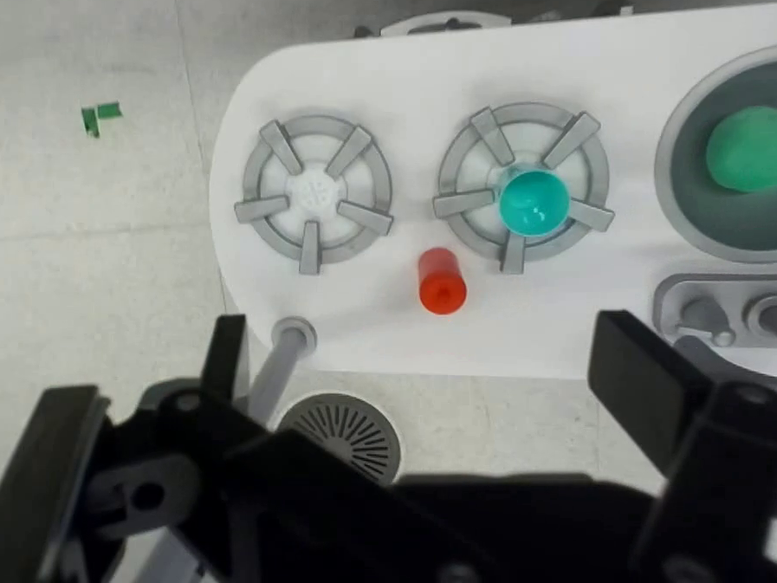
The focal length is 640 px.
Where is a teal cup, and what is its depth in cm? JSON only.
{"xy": [534, 204], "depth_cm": 49.9}
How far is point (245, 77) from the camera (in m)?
0.569
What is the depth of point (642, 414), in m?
0.139
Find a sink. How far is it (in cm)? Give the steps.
Position in the image: (689, 192)
Endpoints: (758, 51), (758, 262)
Size in the image = 262 - 51 = 211 px
Actual size ≈ 17.0 cm
Depth = focal length * actual size / size in the image = 640 * 17.0 / 211 = 51.6 cm
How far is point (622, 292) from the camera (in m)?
0.562
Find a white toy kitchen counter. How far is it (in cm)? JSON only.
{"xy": [405, 64], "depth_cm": 54.1}
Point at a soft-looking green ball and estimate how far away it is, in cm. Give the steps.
Position in the image: (755, 149)
Endpoints: (756, 106), (756, 192)
Size in the image = 192 - 106 = 86 px
Actual size ≈ 6.9 cm
Depth = focal length * actual size / size in the image = 640 * 6.9 / 86 = 51.3 cm
